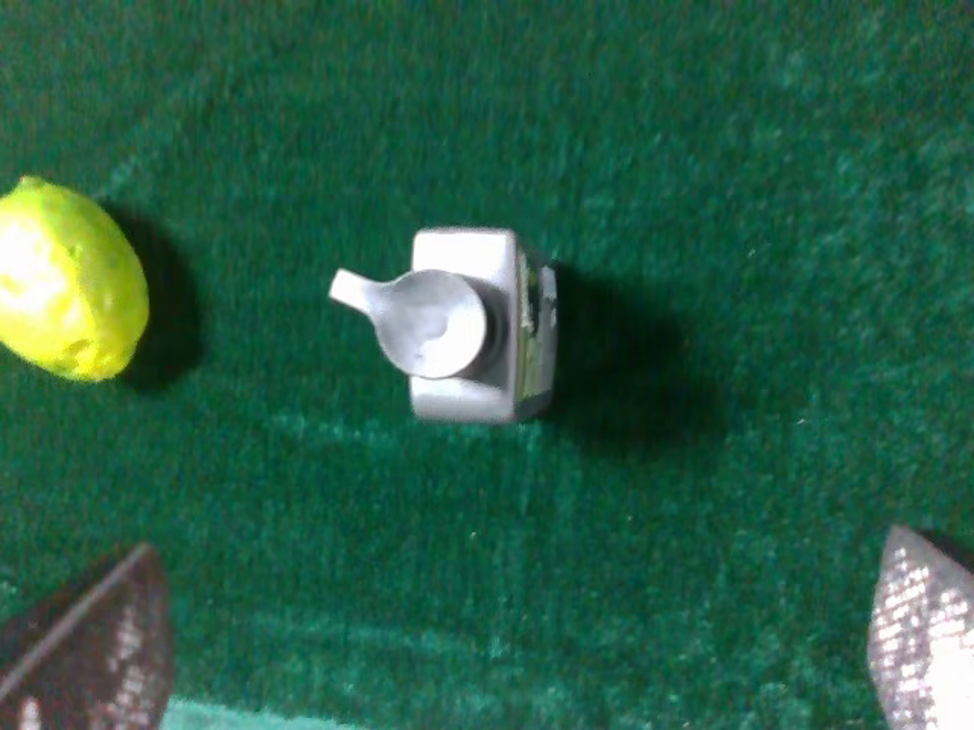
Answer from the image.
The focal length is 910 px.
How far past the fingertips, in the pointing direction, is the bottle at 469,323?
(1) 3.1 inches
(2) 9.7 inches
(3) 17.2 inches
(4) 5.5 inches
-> 4
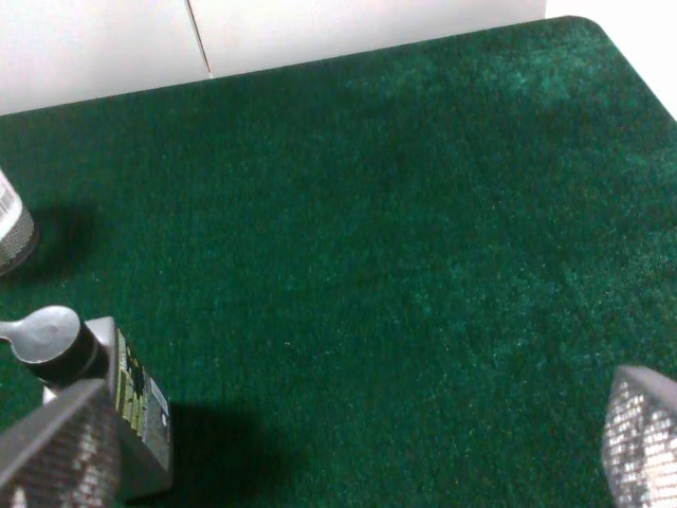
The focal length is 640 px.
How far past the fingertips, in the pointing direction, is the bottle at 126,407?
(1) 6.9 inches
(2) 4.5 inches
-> 1
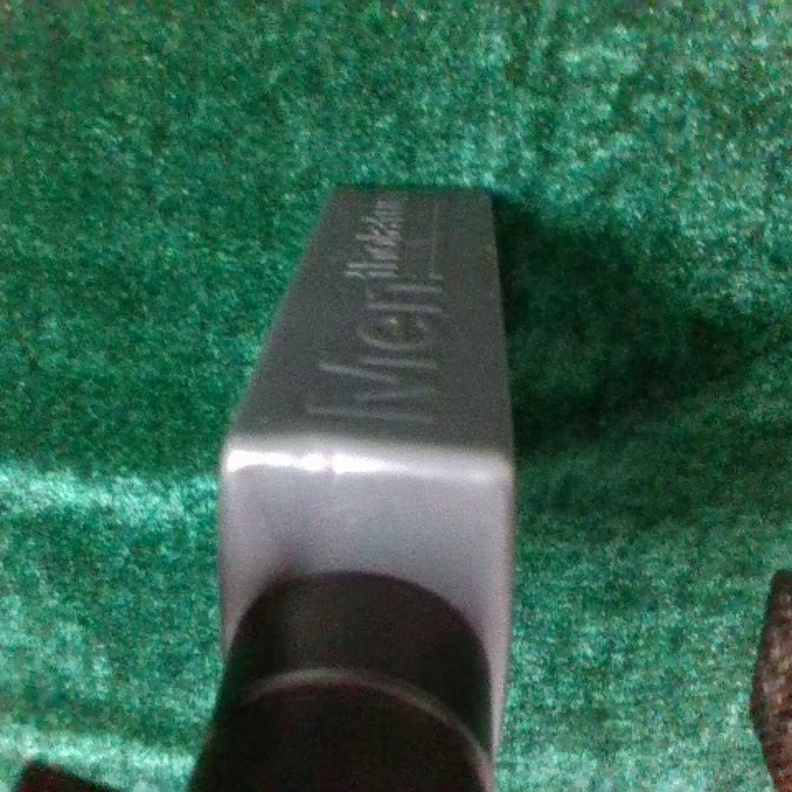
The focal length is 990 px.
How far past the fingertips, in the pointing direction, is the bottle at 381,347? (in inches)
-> 0.9 inches
